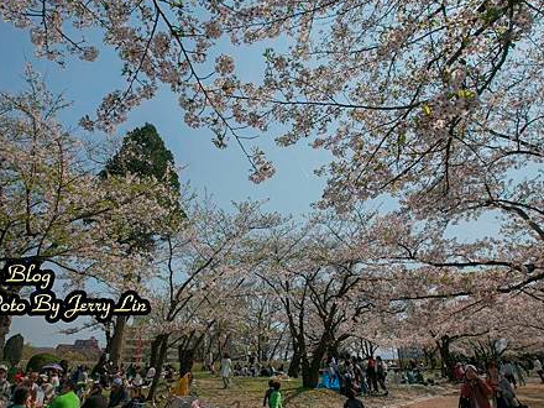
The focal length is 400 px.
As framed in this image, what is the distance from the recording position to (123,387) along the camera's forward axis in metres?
10.3

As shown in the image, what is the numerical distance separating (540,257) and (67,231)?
10.4 metres

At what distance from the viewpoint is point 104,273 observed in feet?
32.4

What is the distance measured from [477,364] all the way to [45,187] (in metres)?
43.5

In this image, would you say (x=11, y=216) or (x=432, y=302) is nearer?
(x=11, y=216)

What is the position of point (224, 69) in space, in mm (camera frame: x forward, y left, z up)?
(4771, 579, 1628)

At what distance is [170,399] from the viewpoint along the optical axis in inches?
495

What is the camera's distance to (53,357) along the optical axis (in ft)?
77.6

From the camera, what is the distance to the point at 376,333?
2622 cm

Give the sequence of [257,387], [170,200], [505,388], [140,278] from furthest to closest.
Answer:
[257,387], [170,200], [140,278], [505,388]

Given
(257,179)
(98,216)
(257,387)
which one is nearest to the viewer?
(257,179)

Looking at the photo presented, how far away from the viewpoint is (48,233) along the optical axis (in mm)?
8094

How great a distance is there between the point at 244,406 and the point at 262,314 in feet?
74.5

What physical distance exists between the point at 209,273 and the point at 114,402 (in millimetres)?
5709

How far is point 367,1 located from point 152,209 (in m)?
8.87

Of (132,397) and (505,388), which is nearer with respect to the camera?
(505,388)

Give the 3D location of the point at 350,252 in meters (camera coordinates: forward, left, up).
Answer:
(15.96, -3.11, -1.93)

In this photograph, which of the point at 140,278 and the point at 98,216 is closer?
the point at 98,216

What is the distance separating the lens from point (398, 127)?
450 cm

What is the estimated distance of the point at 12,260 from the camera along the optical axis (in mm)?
7959

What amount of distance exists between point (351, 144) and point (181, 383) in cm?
1003

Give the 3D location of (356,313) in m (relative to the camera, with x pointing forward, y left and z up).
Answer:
(21.05, -4.40, -5.68)

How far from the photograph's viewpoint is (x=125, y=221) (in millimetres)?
11584
